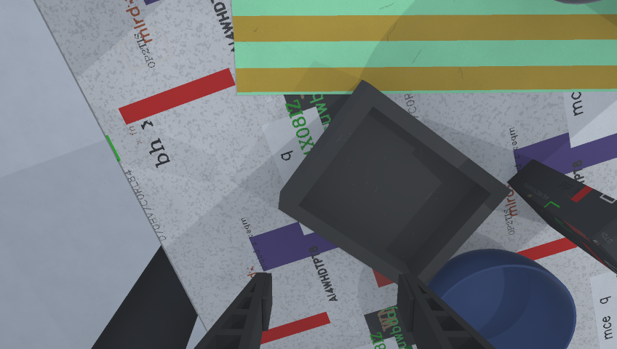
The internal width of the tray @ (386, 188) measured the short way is 6.0 cm.
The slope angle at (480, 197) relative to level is 90°.
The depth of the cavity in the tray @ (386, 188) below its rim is 1.7 cm.
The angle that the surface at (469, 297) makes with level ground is 0°.
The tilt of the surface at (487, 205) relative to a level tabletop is 1°.
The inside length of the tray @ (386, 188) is 7.5 cm.
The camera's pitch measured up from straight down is 18°.
